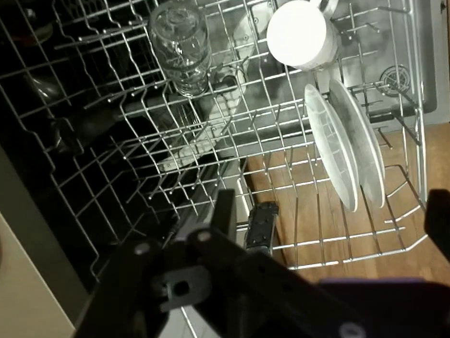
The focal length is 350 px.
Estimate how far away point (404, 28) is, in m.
0.51
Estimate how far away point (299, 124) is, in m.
0.63
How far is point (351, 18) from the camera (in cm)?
51.7
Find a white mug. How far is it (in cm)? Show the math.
Pixel: (298, 36)
Opposite edges: (272, 55), (329, 19)
Apparent size = sqrt((329 - 272)^2 + (55 - 19)^2) = 67 px
Physical size ≈ 8.3 cm
Distance = focal length * physical size / apparent size = 350 * 8.3 / 67 = 43.4 cm
